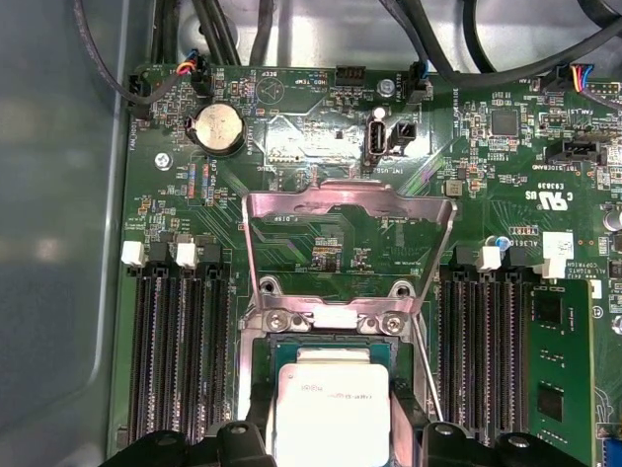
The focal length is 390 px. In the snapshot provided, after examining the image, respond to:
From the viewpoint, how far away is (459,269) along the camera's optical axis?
15.1 centimetres

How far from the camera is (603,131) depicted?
170 mm

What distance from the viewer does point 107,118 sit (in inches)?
6.09

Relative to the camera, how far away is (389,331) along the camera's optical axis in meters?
0.155

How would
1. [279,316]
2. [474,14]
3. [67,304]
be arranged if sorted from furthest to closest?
[474,14]
[279,316]
[67,304]

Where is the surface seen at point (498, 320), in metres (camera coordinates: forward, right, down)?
(0.157, 0.075, 0.035)

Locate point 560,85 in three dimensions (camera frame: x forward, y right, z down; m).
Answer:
(0.164, 0.105, -0.062)

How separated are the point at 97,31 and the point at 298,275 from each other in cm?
12.1

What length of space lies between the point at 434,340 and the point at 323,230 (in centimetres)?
6.4

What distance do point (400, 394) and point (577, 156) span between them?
12.1cm

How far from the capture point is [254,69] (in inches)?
6.76

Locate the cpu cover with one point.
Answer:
[349, 198]

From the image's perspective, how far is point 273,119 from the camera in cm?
16.9

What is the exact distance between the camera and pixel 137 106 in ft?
0.531

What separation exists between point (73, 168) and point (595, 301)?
210 mm

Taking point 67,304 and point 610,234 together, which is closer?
point 67,304

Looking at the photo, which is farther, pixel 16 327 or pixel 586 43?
pixel 586 43

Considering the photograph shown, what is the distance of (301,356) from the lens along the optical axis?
152 millimetres
